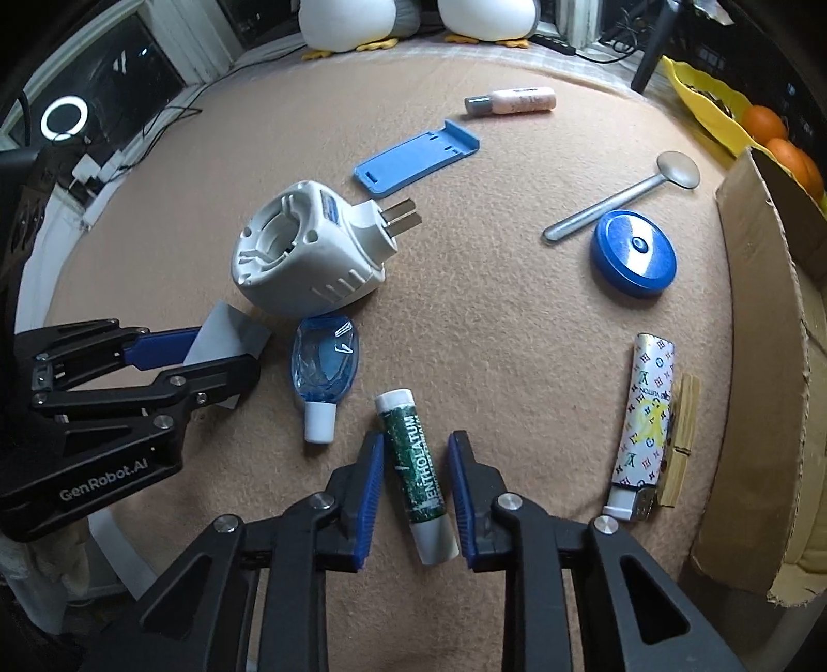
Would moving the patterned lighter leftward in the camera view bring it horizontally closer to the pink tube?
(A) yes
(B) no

A

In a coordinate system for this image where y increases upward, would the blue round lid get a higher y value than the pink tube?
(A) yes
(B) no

B

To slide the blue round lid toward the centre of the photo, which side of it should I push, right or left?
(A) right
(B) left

A

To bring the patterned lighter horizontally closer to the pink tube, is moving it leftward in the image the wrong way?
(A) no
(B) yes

A

